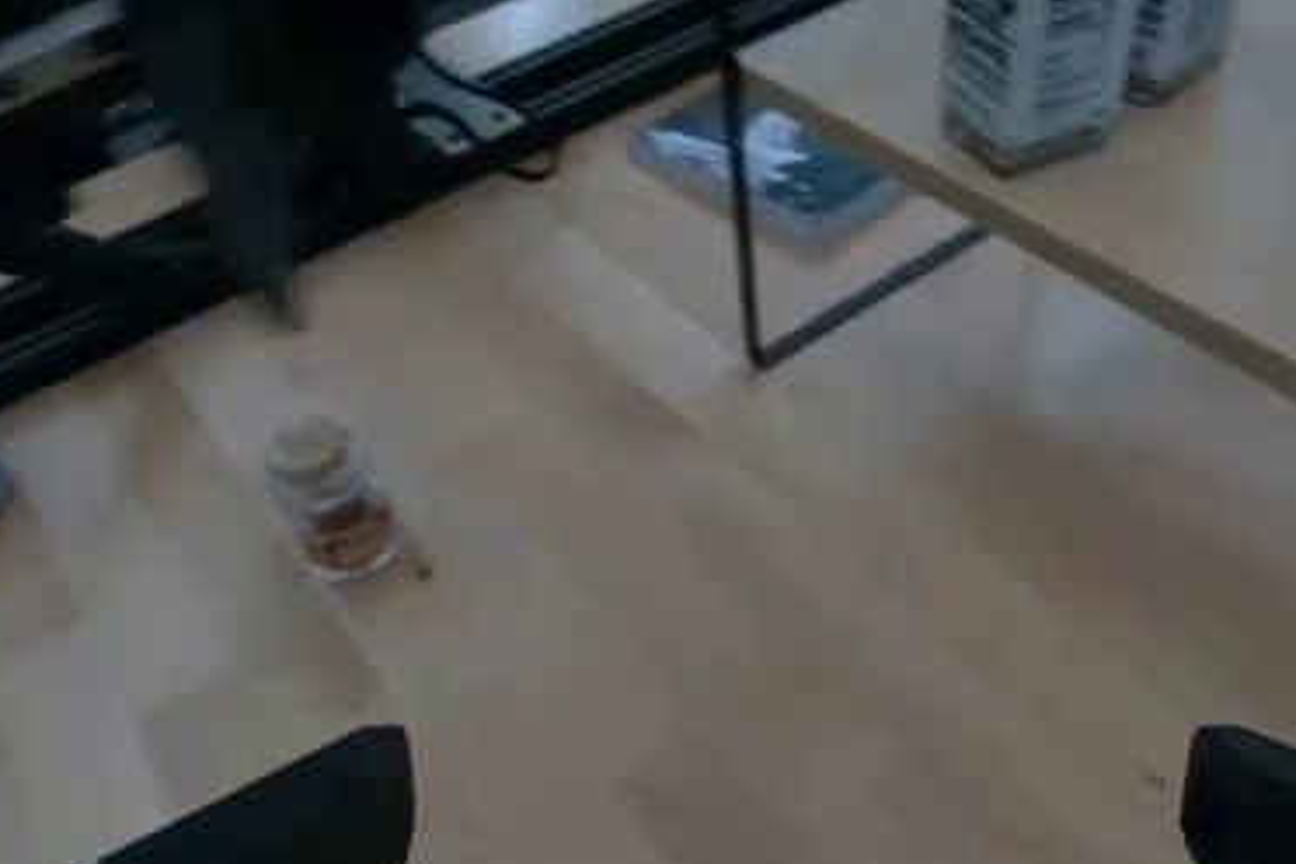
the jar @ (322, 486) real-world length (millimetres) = 66
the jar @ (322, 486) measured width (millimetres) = 37
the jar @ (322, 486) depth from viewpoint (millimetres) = 436
